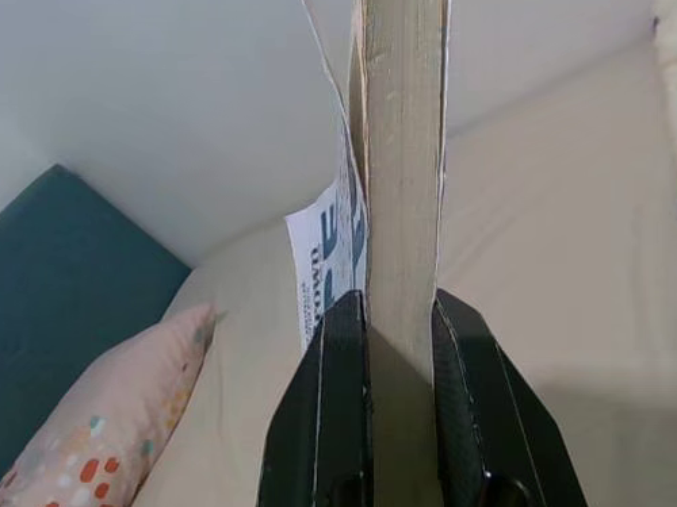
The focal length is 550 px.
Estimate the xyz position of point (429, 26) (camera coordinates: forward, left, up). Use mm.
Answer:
(109, -18, 46)

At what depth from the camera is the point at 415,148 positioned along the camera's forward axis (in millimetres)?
105

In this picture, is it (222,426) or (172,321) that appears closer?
(222,426)

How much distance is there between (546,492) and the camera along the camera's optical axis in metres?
0.065

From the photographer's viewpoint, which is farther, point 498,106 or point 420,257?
point 498,106

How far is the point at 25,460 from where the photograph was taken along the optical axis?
1032 mm

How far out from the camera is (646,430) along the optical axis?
17.54 inches

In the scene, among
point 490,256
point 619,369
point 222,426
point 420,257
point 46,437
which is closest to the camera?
point 420,257

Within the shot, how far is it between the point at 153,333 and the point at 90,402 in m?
0.168

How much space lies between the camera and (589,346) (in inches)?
20.98

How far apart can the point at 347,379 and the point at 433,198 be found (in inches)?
1.64

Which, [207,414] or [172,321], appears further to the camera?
[172,321]

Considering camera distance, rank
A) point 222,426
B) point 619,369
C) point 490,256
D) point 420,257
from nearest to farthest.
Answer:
point 420,257 → point 619,369 → point 490,256 → point 222,426

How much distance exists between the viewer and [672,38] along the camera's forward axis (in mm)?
678

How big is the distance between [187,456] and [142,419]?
132 millimetres

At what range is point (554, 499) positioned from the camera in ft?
0.212

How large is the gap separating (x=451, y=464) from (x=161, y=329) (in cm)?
111.6

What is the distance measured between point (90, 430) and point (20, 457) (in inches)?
8.12

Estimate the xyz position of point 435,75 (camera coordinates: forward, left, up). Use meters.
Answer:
(0.108, -0.019, 0.035)

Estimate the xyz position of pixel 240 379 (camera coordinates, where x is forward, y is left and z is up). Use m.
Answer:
(0.943, 0.165, -0.212)

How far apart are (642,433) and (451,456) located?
17.76 inches

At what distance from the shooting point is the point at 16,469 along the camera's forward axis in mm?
1025

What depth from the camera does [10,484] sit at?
99.0 cm
